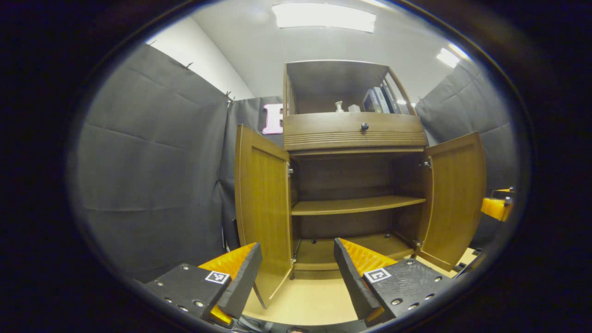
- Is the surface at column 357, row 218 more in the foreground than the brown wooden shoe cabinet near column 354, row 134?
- nope
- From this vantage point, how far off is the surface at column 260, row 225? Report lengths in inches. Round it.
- ~11 in
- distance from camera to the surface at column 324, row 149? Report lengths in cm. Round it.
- ~51 cm
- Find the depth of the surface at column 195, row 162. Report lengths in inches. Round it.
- ~33 in
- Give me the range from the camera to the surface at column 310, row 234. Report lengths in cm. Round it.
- ~83 cm
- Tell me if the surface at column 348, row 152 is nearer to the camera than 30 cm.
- nope
